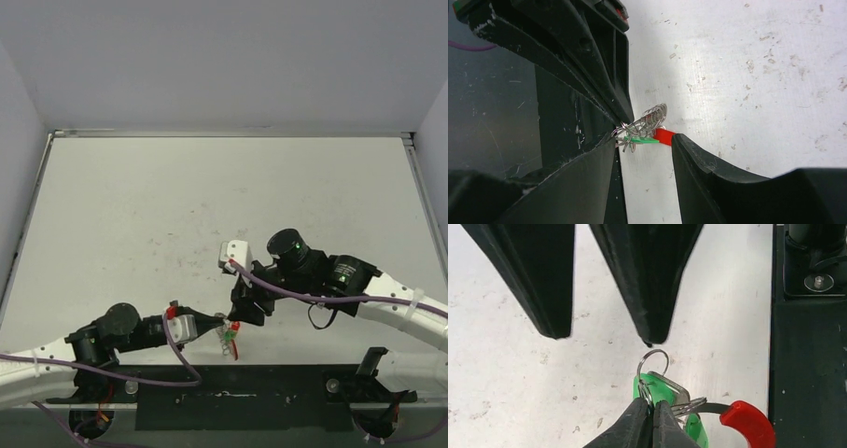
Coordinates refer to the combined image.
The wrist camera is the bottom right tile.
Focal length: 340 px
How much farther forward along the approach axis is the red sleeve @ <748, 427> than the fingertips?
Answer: 0.9 cm
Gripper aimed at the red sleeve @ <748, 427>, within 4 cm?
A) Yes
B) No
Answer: B) No
